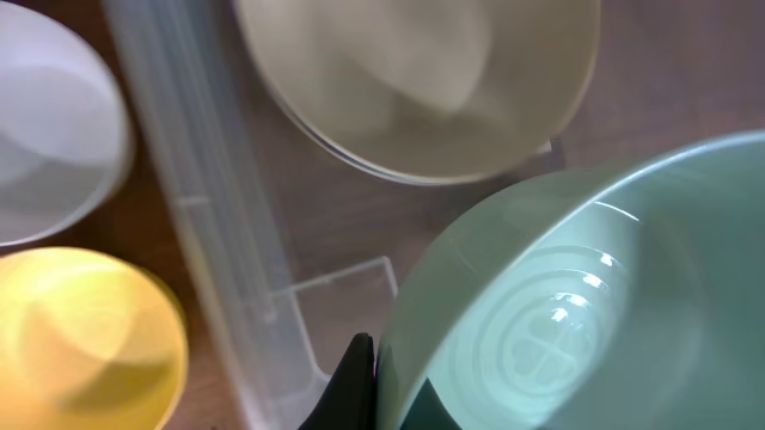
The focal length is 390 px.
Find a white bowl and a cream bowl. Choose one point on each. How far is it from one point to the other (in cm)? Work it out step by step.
White bowl: pixel (48, 133), depth ~ 23.2 cm
Cream bowl: pixel (418, 72), depth ~ 25.3 cm
Gap in the image plane ~ 23.0 cm
Depth gap = 25.3 - 23.2 = 2.1 cm
Total distance = sqrt(gap in the image plane**2 + depth gap**2) = sqrt(23.0**2 + 2.1**2) = 23.1 cm
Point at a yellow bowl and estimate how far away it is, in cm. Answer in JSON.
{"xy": [84, 335], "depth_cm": 23.6}
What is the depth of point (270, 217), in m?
0.260
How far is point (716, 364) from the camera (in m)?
0.135
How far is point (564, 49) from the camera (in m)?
0.234
